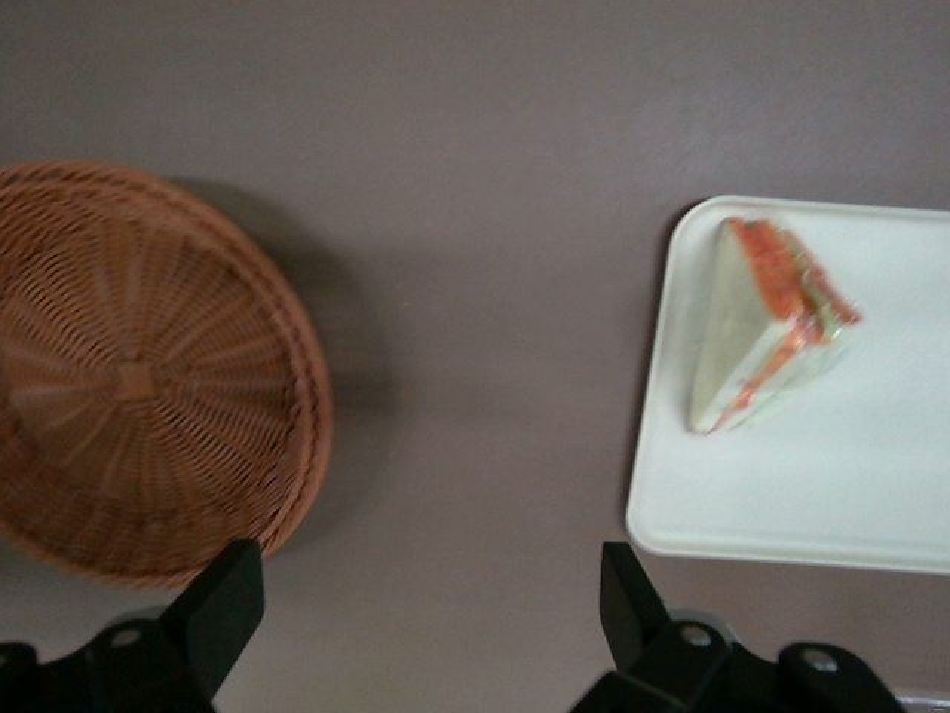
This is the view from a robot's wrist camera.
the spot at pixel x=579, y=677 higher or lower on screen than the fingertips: lower
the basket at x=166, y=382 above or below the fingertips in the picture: above
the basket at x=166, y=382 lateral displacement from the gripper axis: left: 0.21 meters
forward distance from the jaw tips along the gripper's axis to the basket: 0.25 meters
